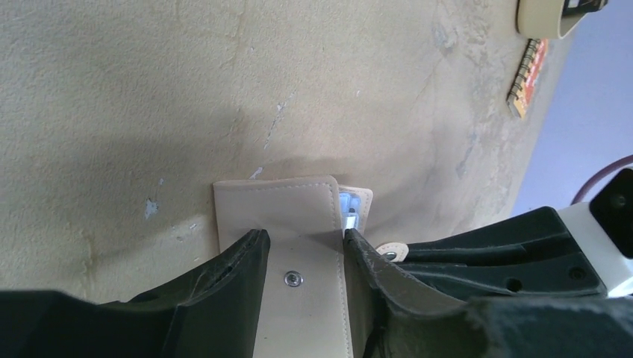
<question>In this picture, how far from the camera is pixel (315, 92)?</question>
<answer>Maybe 18.2 centimeters.</answer>
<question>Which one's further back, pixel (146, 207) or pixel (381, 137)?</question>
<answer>Pixel (381, 137) is the more distant one.</answer>
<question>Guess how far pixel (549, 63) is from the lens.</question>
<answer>Maybe 51.8 centimeters.</answer>
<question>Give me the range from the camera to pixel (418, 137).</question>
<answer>Pixel (418, 137) sits about 28.1 centimeters away.</answer>
